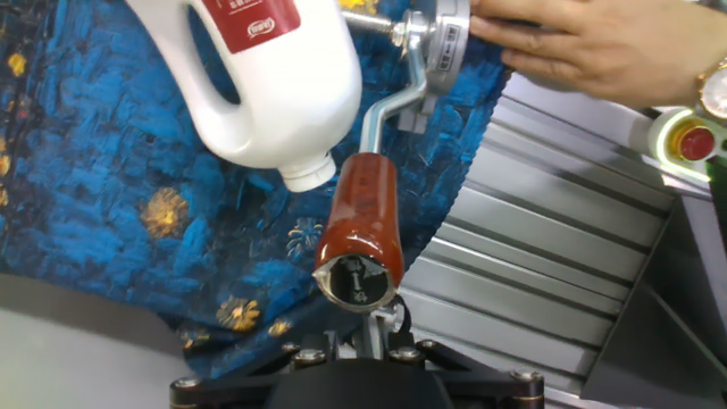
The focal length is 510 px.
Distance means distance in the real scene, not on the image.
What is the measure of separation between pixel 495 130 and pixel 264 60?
232 mm

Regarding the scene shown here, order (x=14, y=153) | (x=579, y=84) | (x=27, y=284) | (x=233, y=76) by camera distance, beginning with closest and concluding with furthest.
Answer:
(x=233, y=76) < (x=579, y=84) < (x=14, y=153) < (x=27, y=284)

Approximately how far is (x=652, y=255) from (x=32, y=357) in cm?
69.1

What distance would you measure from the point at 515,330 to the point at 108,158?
0.421m

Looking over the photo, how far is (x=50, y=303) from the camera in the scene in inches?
23.55

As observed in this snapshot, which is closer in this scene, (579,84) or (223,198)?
(579,84)

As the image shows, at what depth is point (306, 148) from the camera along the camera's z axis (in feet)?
1.128

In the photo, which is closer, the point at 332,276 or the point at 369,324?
the point at 332,276

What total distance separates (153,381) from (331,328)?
0.970ft

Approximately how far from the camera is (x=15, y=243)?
1.475ft

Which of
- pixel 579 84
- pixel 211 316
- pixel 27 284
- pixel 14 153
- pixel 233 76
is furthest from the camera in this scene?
pixel 27 284

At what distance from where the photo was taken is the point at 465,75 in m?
0.434

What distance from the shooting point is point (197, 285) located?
482mm

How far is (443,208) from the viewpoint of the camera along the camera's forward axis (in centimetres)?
47.1

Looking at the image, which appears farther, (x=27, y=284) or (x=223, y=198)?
(x=27, y=284)

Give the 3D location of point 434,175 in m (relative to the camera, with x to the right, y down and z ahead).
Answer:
(0.061, -0.022, 0.463)

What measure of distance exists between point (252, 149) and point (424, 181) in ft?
0.583

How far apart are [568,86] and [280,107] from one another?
264mm

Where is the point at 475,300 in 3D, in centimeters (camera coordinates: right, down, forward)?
(11.0, 10.2, 52.0)

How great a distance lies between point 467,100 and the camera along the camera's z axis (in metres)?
0.441

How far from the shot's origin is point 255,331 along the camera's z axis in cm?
49.7

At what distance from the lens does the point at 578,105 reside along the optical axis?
0.453 metres

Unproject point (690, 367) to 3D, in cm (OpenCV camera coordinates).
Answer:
(35.5, 18.4, 56.5)
